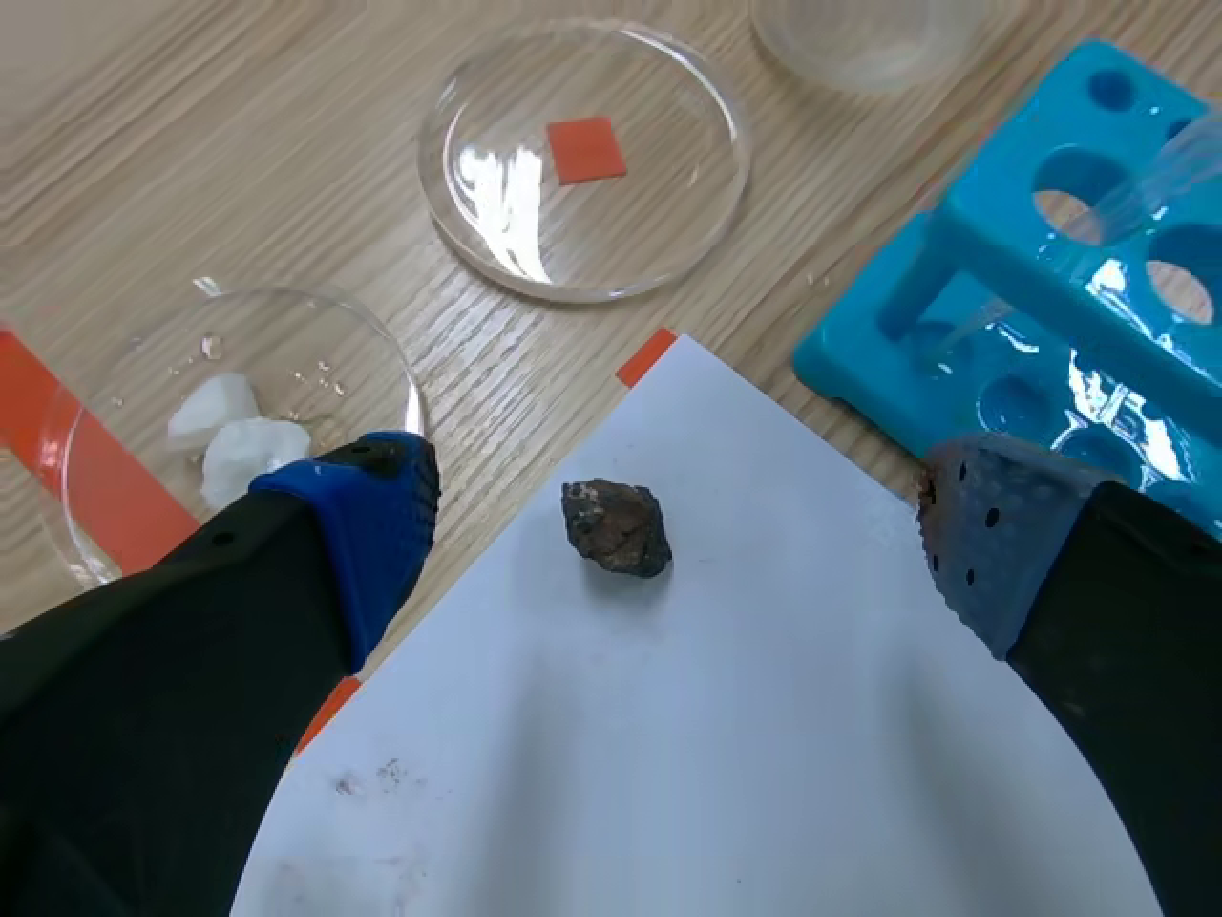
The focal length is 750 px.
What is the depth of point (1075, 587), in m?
0.09
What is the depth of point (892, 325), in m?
0.18
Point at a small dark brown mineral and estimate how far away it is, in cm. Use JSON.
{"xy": [615, 526], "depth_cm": 16.1}
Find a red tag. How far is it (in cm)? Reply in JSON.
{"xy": [583, 155], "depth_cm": 21.3}
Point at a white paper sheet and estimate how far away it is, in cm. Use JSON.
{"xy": [764, 767], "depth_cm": 16.6}
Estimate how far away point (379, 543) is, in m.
0.10
